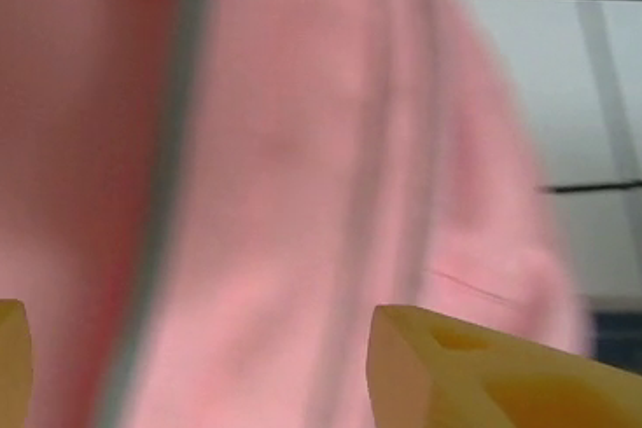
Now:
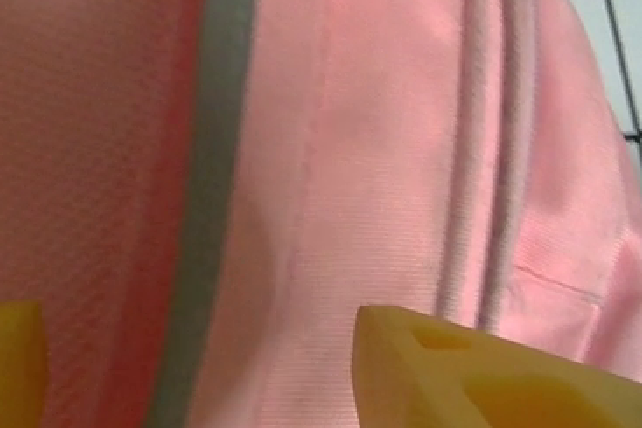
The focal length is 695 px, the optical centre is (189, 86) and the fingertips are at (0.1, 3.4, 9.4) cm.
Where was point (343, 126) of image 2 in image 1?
[275, 153]
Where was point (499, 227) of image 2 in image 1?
[422, 240]
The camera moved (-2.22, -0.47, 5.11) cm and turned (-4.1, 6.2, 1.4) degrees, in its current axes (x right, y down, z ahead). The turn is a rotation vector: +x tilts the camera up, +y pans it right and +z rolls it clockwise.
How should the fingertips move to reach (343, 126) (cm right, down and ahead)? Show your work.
Match in image 1: (275, 153)
Lens distortion: small
Without the rotation = (275, 153) rotated by (4.1, -6.2, -1.4) degrees = (200, 102)
Disparity in x = 200 − 343 = -143 px
Pixels from centre = 200 − 189 = 11 px
Depth = (focal length × move right − pixels from centre × move ahead) ÷ disparity = (695 × (-2.22) − 11 × 5.11) ÷ (-143) = (-1542.9 − 56.21) ÷ (-143) = -1599.11 ÷ (-143) = 11.2 cm
Right of the camera = (x − centre x) × depth ÷ focal length = (343 − 189) × 11.2 ÷ 695 = 2.5 cm
Down from the camera = (y − centre y) × depth ÷ focal length = (126 − 86) × 11.2 ÷ 695 = 0.6 cm
Offset = (right, down, depth) − fingertips = (2.5, 0.6, 11.2) − (0.1, 3.4, 9.4) = (2.4, -2.8, 1.8) cm
Would the fingertips close on that exact spot? no
